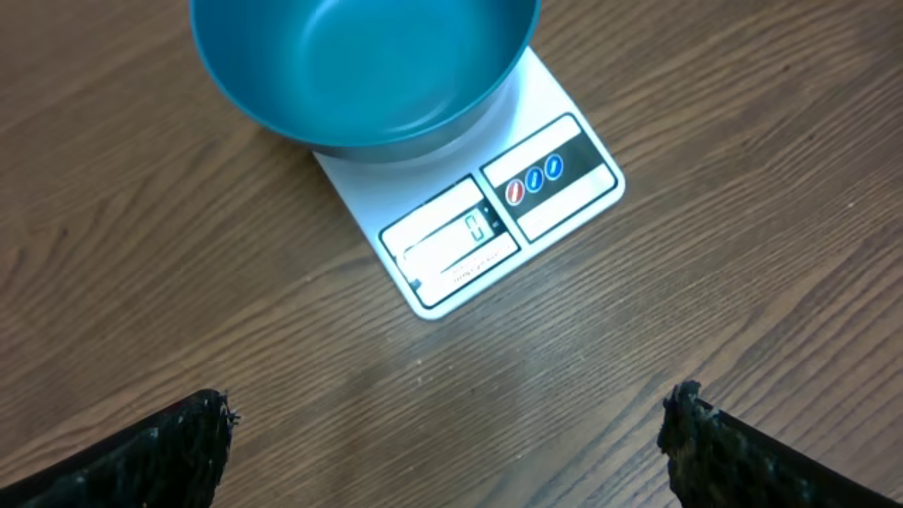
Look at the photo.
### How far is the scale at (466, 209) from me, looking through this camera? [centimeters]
approximately 27.6 centimeters

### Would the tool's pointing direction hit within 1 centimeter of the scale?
nope

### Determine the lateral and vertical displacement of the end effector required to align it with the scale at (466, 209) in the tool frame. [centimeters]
right 0.8 centimeters; down 2.5 centimeters

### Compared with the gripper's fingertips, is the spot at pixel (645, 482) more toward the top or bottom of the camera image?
bottom

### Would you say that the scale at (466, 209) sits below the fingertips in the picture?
nope

